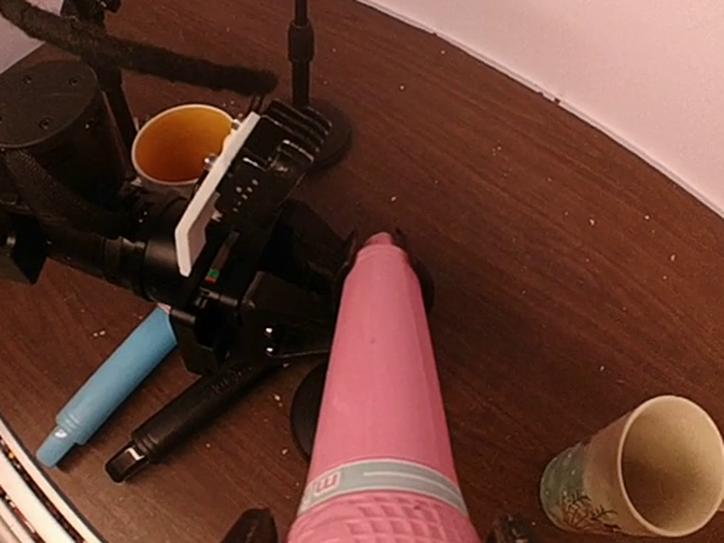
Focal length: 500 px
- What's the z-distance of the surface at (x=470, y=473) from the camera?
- 37.6cm.
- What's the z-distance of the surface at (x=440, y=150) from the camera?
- 54.3cm.
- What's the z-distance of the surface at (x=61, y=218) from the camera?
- 20.3cm.
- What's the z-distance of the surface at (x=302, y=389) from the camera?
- 38.8cm.
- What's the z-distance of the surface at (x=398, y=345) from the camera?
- 13.7cm.
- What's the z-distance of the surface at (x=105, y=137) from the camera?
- 19.6cm.
